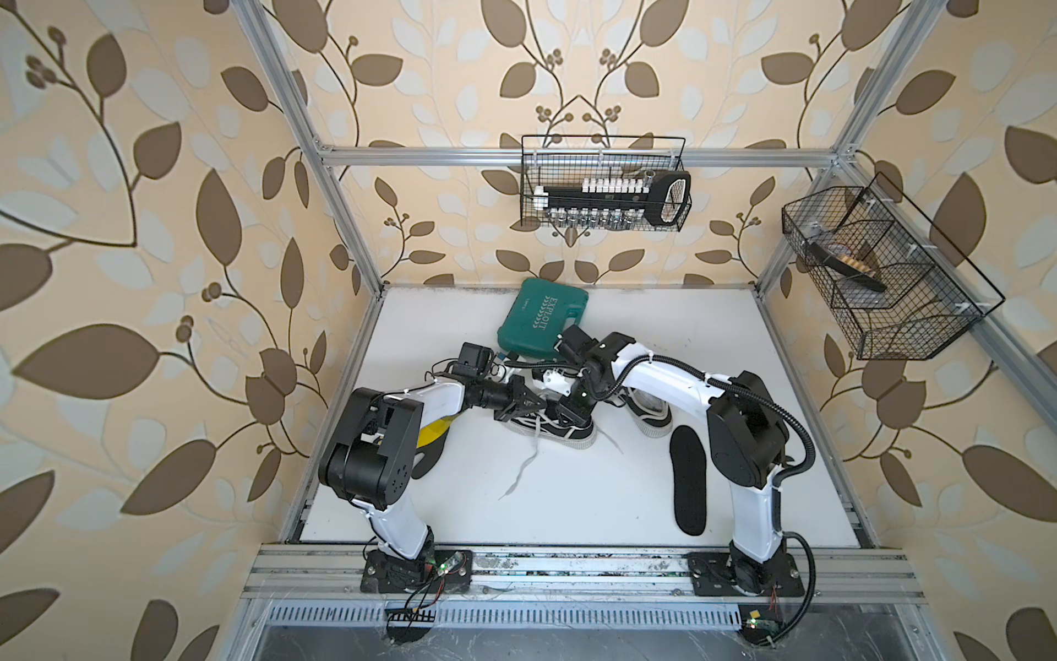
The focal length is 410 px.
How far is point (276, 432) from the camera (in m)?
0.826
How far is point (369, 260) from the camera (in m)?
1.188
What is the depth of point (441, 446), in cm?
91.0
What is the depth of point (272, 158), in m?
0.817
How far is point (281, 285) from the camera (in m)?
0.839
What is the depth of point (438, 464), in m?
0.896
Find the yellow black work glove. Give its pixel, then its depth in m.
(431, 440), 0.898 m
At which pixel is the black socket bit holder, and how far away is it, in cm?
(664, 198), 85.3 cm
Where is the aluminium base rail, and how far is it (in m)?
(292, 586), 0.737 m
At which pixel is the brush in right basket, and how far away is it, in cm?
(839, 255), 76.1 cm
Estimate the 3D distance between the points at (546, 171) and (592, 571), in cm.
85.1
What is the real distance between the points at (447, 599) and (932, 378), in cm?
95.6
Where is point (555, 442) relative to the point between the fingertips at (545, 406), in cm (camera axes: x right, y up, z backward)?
2.2, -8.0, -0.7
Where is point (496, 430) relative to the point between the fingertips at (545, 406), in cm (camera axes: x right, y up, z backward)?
-11.3, -6.3, -3.9
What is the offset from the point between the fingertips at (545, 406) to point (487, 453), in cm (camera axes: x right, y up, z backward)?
-13.1, -11.1, -2.4
